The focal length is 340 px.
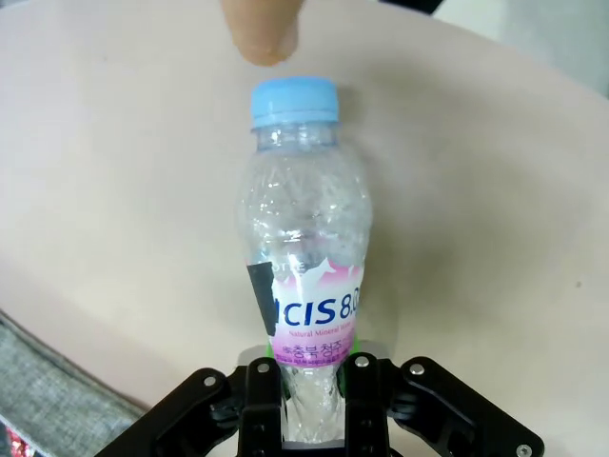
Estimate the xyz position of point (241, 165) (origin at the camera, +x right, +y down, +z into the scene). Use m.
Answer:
(-0.029, -0.034, 0.158)

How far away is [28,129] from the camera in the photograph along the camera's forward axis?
7.20 inches

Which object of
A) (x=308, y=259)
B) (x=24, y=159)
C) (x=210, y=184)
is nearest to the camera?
(x=308, y=259)

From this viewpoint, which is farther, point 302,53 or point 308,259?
point 302,53

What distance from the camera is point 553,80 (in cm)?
11.8

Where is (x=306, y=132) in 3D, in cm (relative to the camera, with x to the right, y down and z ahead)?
(0.1, -3.1, 10.0)

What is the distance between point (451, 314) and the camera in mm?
155

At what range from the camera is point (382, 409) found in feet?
0.27

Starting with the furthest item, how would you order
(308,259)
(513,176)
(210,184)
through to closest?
(210,184)
(513,176)
(308,259)

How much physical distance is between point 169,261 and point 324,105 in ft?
0.41

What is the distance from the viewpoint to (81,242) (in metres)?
0.19

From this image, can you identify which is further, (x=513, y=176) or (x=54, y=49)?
(x=54, y=49)

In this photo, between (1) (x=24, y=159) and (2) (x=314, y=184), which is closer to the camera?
(2) (x=314, y=184)

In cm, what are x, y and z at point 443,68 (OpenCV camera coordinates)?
(6.1, -7.3, 13.0)

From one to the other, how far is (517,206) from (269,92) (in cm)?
11.8

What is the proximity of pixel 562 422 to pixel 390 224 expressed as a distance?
18.1 centimetres

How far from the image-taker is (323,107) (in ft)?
0.33

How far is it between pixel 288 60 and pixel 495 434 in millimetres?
160

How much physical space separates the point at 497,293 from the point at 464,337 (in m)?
0.03

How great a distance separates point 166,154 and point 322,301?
0.12 metres

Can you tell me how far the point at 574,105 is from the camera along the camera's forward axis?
0.12m

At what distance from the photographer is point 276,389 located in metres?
0.09

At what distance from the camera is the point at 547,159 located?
0.420ft
